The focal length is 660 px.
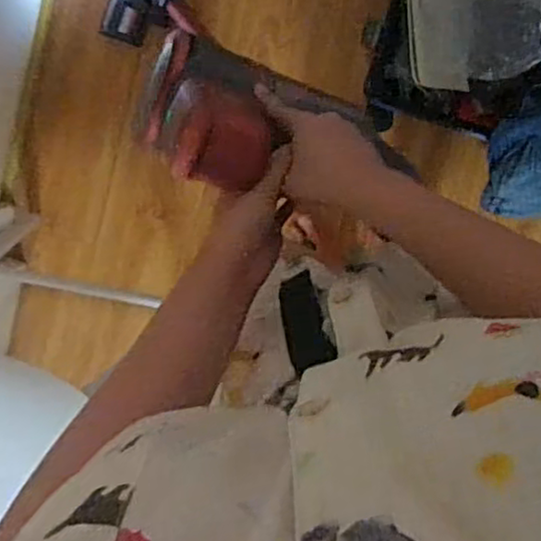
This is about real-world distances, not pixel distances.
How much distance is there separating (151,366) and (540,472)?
302mm

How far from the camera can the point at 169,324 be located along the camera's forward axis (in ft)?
1.590

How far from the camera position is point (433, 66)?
3.769 ft

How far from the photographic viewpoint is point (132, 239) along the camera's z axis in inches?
59.04

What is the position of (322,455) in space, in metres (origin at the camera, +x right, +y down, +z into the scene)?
(0.023, 0.071, 0.276)

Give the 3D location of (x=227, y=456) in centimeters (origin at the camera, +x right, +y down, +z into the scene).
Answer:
(-1.5, 7.7, 30.6)

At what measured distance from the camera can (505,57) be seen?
3.494 feet

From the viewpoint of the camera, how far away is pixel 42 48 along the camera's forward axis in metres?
1.382

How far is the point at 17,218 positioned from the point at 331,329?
3.806 ft

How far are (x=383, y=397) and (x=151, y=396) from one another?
0.210 meters

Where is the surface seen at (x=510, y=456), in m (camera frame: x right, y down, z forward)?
(0.084, 0.064, 0.227)

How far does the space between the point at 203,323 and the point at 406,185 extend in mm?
180

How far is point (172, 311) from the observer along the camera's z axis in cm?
48.8

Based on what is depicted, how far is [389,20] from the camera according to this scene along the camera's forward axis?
3.856 feet

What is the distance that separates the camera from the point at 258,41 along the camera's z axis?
132.7 centimetres

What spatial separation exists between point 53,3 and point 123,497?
1.296 meters

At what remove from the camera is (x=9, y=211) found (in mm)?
1463
